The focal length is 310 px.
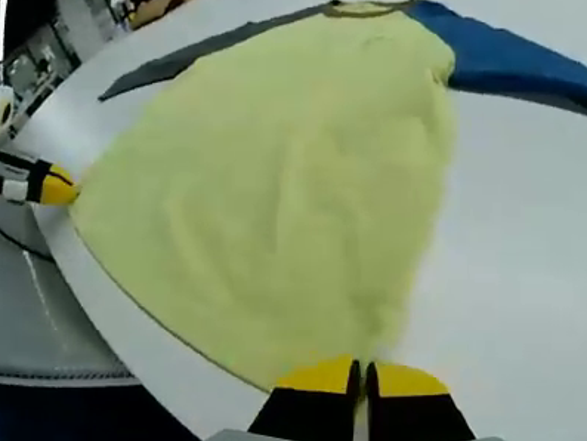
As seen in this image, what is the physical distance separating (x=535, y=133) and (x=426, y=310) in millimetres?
122

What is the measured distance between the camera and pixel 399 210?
143 mm

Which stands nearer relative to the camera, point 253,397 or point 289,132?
point 253,397

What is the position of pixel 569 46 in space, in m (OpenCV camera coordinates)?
(0.281, -0.189, 0.194)

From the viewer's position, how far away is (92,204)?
0.265 meters

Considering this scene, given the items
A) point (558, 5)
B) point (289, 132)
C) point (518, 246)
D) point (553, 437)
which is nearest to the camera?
point (553, 437)

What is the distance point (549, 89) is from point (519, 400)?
207mm

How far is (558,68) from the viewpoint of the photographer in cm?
16.7

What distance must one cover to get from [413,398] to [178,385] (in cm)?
12.0

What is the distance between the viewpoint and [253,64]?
30.0 cm

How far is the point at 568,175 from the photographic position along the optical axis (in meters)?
0.115

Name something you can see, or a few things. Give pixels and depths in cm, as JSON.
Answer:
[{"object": "grey sleeve", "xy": [210, 39], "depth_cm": 45.7}, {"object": "blue sleeve", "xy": [578, 93], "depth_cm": 14.0}]

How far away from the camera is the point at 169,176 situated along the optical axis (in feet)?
0.753

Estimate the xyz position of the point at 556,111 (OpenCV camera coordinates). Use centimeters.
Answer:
(16.1, -7.0, 13.6)

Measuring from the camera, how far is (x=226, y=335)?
144 mm

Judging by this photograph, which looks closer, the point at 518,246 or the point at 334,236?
the point at 518,246

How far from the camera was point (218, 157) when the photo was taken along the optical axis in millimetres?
217

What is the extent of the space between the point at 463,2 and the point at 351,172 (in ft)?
1.185
